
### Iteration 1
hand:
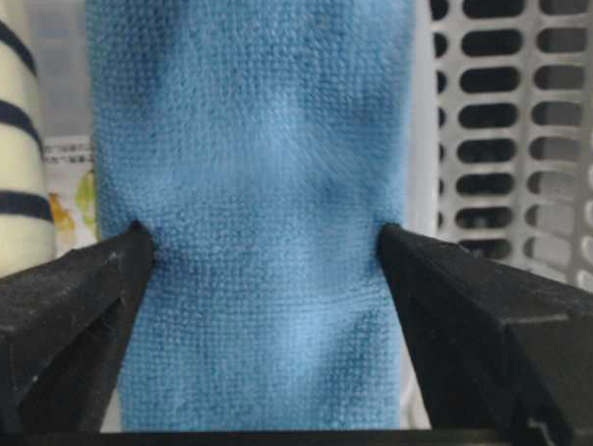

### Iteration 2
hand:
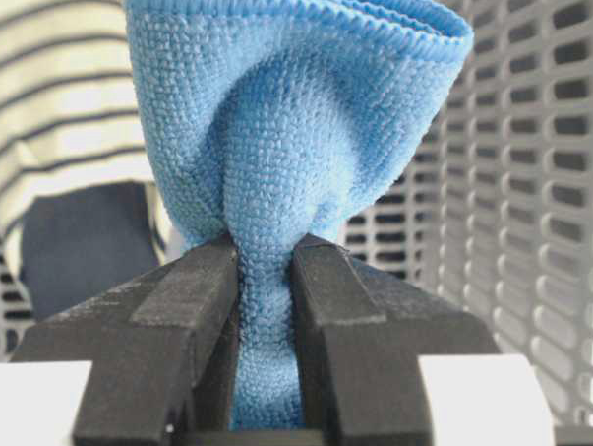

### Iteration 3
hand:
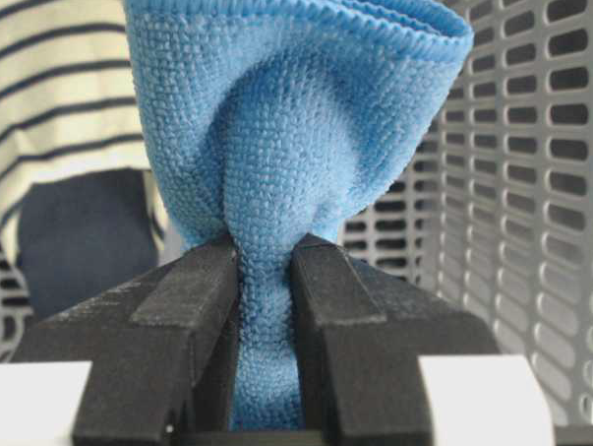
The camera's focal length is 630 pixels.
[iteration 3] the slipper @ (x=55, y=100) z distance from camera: 31.9 centimetres
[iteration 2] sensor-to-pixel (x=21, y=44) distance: 31.0 centimetres
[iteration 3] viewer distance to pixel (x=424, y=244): 45.8 centimetres
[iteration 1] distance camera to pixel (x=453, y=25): 23.1 centimetres
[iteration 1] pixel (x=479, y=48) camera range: 24.2 centimetres
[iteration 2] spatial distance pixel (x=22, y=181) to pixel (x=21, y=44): 7.2 centimetres
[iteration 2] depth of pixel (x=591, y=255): 28.1 centimetres
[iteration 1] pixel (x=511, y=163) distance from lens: 25.6 centimetres
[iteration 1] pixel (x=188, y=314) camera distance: 15.8 centimetres
